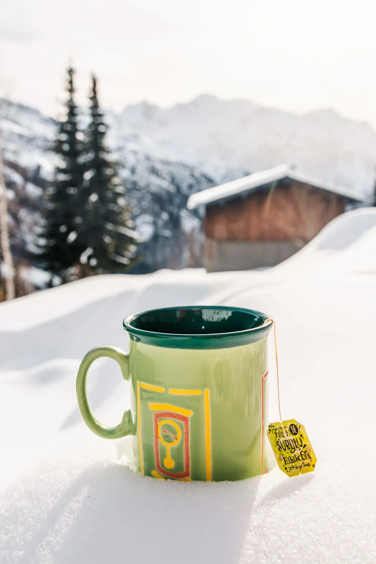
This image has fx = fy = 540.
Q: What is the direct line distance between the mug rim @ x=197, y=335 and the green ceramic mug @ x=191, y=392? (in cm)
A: 3.3 cm
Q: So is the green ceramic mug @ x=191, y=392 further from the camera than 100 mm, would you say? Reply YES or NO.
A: YES
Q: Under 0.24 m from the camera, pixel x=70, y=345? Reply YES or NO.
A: NO
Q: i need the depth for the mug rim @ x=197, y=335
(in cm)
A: 31.0 cm
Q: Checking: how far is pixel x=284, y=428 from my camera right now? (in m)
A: 0.323 m
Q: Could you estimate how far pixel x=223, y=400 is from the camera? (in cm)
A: 31.2 cm
